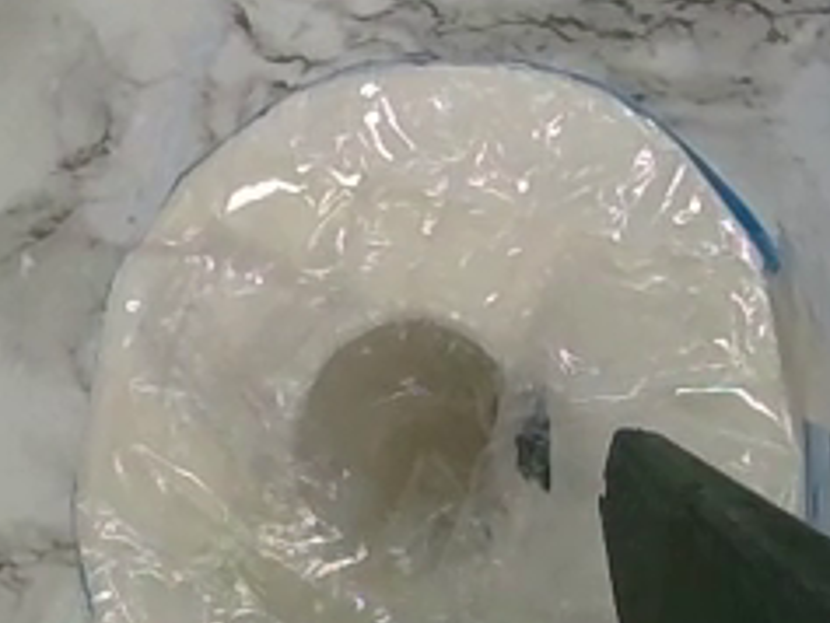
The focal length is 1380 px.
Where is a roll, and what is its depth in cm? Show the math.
Location: (393, 320)
Edge pixels: (85, 456), (803, 456)
Apparent span = 803 - 85 = 718 px
Physical span ≈ 10.3 cm
Distance from the camera = focal length · physical span / apparent span = 1380 · 10.3 / 718 = 19.8 cm
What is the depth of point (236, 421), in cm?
20.1
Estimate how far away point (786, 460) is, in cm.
17.3
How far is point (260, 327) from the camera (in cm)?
20.2
